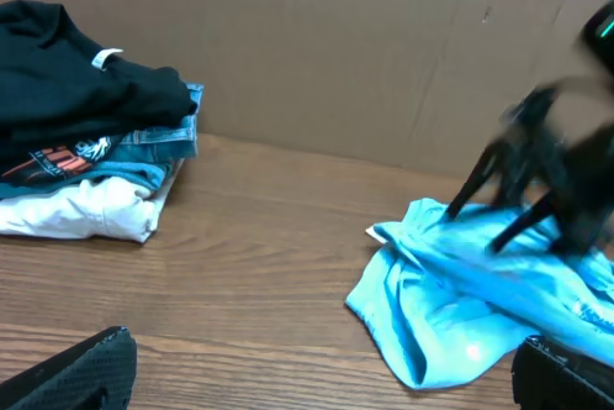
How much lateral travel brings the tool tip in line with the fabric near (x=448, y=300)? 11.0 centimetres to the right
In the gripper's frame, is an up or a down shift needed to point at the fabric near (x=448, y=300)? Down
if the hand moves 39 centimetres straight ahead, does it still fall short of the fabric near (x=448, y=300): No
